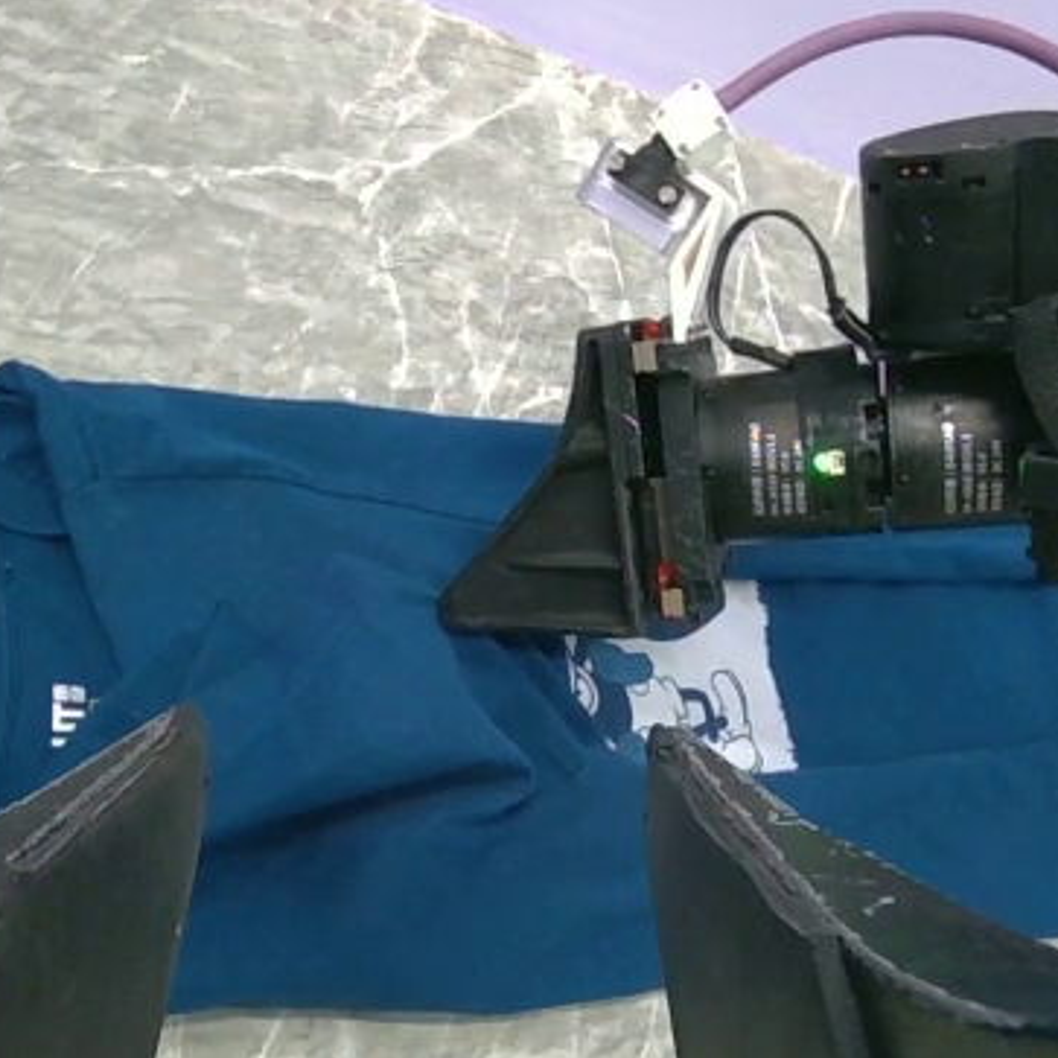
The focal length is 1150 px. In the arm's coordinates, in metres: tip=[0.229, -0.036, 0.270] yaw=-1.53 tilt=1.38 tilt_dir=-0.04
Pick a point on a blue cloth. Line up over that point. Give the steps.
Blue cloth: pixel (132, 552)
Spot straight below the gripper: (125, 1010)
Gap right in the picture ≈ -0.023 m
Gap up in the picture ≈ 0.153 m
Picture right, in the arm's axes = (cos(yaw), sin(yaw)) = (cos(-1.53), sin(-1.53)) = (0.041, -0.999)
Picture up, in the arm's axes = (-sin(yaw), cos(yaw)) = (0.999, 0.041)
Move = gap right × picture right + gap up × picture up = -0.023 × (0.041, -0.999) + 0.153 × (0.999, 0.041) = (0.152, 0.029) m
New position = tip + move = (0.229, -0.036) + (0.152, 0.029) = (0.381, -0.007) m
Length of the move = √(0.152² + 0.029²) = 0.155 m
Lined up already (within 0.02 m)? 0.155 ≥ 0.02, so no
